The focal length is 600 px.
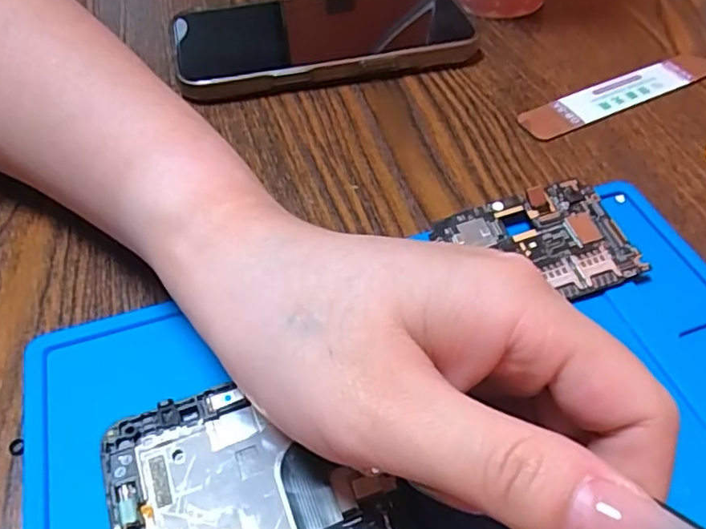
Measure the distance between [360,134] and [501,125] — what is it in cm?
6.5

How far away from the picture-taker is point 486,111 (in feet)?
0.919

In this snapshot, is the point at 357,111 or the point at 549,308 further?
the point at 357,111

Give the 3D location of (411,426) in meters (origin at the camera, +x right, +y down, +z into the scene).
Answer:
(0.011, 0.031, 0.115)

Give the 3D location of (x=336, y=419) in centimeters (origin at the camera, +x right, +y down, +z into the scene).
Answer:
(-0.3, 3.1, 11.9)

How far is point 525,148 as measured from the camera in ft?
0.852

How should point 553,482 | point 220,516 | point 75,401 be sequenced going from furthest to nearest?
point 75,401
point 220,516
point 553,482

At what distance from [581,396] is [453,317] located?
31mm

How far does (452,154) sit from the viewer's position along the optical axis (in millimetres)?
258

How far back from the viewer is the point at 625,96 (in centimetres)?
28.0

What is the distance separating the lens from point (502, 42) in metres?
0.315

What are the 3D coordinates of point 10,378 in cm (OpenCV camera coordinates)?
(-10.6, 3.6, 19.1)

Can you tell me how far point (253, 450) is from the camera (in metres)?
0.169

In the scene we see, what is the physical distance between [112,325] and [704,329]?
0.196 m

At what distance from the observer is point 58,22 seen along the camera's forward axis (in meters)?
0.205

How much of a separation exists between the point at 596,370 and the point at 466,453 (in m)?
0.032

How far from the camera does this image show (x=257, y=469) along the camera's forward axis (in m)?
0.166

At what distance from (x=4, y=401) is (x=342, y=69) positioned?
0.645 ft

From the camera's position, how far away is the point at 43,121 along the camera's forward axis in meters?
0.190

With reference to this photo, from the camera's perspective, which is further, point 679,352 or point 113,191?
point 679,352

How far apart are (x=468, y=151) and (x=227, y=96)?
0.383 ft

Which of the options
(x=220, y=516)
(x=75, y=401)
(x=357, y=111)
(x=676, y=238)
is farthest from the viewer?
(x=357, y=111)

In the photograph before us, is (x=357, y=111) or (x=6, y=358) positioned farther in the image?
(x=357, y=111)
